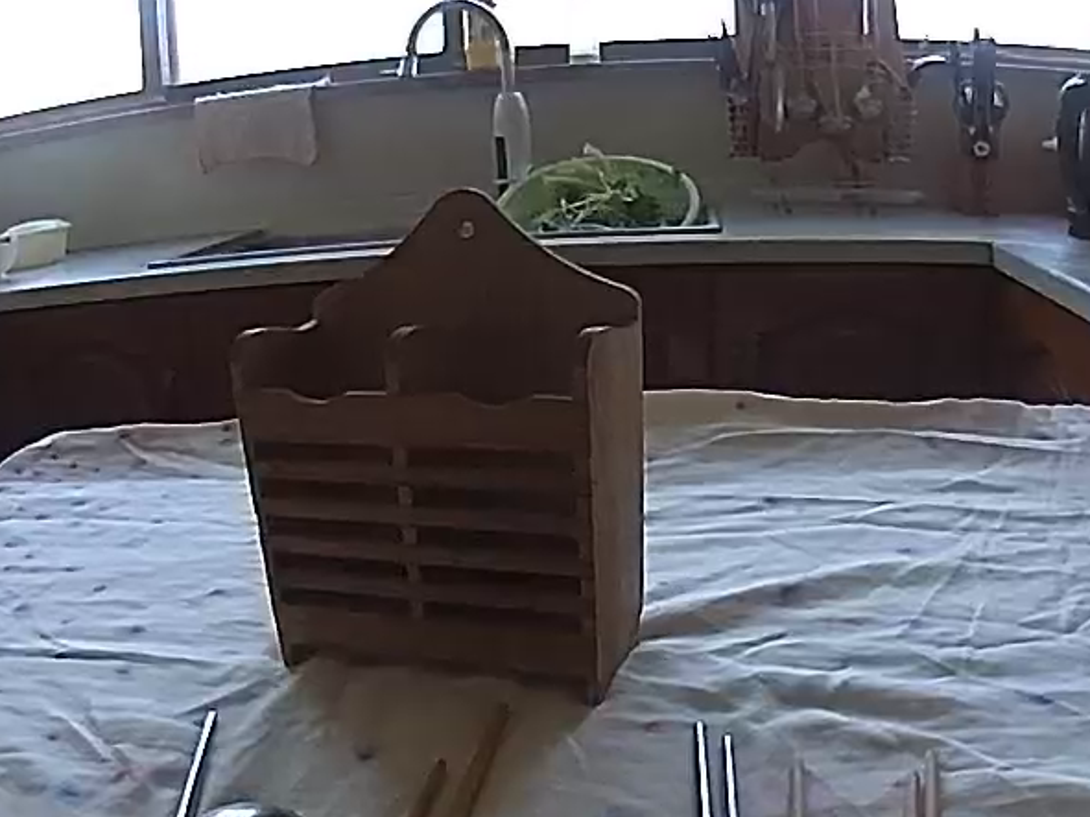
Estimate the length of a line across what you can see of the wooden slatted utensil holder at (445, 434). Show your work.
True size ~ 18.8 cm
Edge pixels: (437, 203), (437, 664)
Apparent size = 664 - 203 = 461 px
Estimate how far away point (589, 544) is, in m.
0.409
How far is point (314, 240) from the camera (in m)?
1.883
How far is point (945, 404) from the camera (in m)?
0.708
